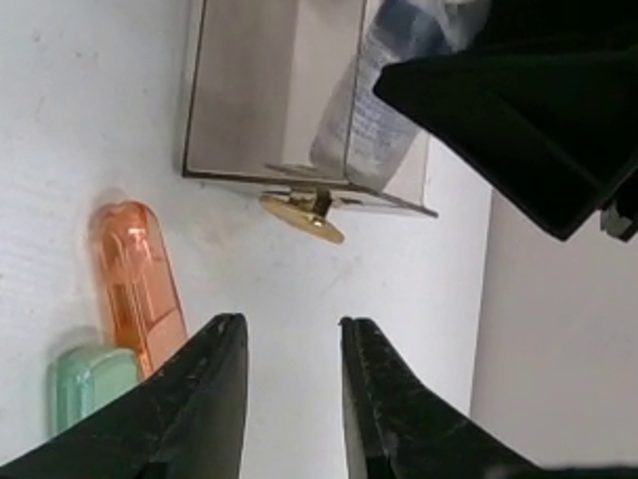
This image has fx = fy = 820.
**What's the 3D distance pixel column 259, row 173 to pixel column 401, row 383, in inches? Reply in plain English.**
The actual distance between pixel column 259, row 173 and pixel column 401, row 383 is close to 8.9 in.

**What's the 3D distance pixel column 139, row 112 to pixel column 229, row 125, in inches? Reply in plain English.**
The actual distance between pixel column 139, row 112 and pixel column 229, row 125 is close to 2.1 in.

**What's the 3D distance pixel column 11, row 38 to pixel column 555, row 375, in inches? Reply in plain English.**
The actual distance between pixel column 11, row 38 and pixel column 555, row 375 is close to 21.9 in.

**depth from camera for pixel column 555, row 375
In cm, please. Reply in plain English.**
The distance between the lens and pixel column 555, row 375 is 66.4 cm.

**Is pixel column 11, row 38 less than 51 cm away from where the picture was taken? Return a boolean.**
true

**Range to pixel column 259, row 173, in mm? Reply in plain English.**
The camera is separated from pixel column 259, row 173 by 325 mm.

